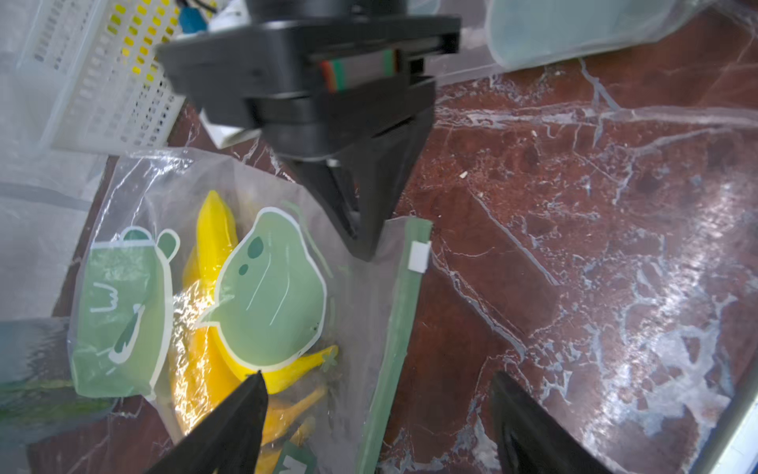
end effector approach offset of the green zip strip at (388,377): 0.051 meters
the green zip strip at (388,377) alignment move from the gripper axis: right: 0.007 meters / down: 0.065 meters
